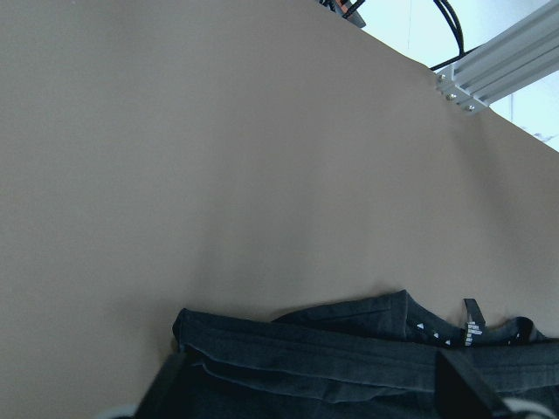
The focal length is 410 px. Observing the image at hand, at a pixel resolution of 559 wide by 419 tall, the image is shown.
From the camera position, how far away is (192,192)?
0.297 metres

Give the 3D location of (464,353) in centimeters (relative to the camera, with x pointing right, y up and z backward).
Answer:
(17.4, -13.4, -38.3)

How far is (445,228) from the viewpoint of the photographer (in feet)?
1.353

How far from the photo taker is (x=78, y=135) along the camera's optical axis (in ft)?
0.899

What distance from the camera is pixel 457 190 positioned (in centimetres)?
43.2

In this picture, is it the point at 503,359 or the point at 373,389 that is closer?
the point at 373,389

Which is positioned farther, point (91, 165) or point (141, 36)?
point (141, 36)

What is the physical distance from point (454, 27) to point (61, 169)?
434 millimetres

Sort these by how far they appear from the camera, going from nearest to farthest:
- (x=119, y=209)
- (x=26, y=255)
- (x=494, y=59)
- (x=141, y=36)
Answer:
1. (x=26, y=255)
2. (x=119, y=209)
3. (x=141, y=36)
4. (x=494, y=59)

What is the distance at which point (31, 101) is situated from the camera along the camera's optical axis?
267mm

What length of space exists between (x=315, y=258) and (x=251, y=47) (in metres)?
0.189

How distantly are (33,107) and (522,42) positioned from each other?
401 mm

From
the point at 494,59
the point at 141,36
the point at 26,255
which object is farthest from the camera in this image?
the point at 494,59

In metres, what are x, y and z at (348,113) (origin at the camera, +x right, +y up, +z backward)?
(0.065, 0.093, -0.385)

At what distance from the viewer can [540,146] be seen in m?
0.522

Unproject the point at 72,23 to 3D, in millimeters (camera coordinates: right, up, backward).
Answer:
(-150, 136, -292)

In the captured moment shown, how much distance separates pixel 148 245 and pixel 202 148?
8.6 centimetres

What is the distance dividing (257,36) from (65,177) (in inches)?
7.91

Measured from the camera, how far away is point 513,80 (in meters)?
0.399

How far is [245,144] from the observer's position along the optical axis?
32.9 centimetres

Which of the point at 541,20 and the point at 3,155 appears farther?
the point at 541,20

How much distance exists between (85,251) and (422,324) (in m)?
0.286

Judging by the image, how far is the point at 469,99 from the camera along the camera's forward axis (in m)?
0.439
